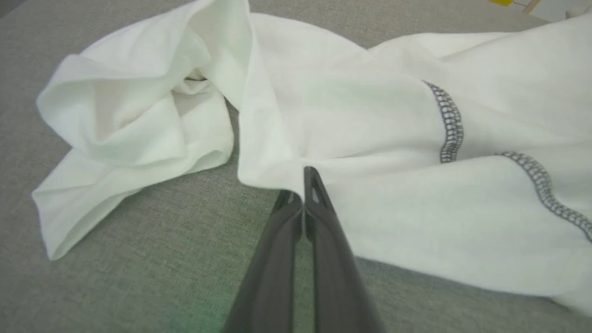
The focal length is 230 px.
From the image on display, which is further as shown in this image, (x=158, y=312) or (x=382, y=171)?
(x=382, y=171)

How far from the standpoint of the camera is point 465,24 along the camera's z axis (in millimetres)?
190

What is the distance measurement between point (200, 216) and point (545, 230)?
16.4cm

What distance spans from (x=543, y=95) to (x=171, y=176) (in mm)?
247

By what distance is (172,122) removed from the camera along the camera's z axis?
119 mm

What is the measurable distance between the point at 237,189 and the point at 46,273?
0.10 metres

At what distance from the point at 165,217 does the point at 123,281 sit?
0.03 m

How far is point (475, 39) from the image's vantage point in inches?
6.72

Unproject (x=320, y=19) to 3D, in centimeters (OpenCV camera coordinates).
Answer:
(2.1, -11.2, 18.1)

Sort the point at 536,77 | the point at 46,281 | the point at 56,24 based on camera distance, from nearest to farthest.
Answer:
the point at 46,281 < the point at 536,77 < the point at 56,24

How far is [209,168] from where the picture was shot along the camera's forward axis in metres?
0.13

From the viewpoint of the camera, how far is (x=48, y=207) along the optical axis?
112mm

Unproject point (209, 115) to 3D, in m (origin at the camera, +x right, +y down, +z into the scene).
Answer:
(-0.050, -0.025, 0.135)

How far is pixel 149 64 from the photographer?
0.11m

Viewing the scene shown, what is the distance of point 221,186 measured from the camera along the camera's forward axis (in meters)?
0.12

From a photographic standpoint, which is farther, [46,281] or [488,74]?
[488,74]

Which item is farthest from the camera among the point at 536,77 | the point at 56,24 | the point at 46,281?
the point at 56,24

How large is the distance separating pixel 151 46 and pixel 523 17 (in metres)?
0.32

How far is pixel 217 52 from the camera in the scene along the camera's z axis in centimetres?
13.0

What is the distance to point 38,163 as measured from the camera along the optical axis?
12.4cm

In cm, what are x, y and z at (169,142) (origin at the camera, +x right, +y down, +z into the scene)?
(-6.5, -0.8, 11.9)

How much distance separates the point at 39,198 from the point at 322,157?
0.499 ft

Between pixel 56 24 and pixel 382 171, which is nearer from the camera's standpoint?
pixel 382 171
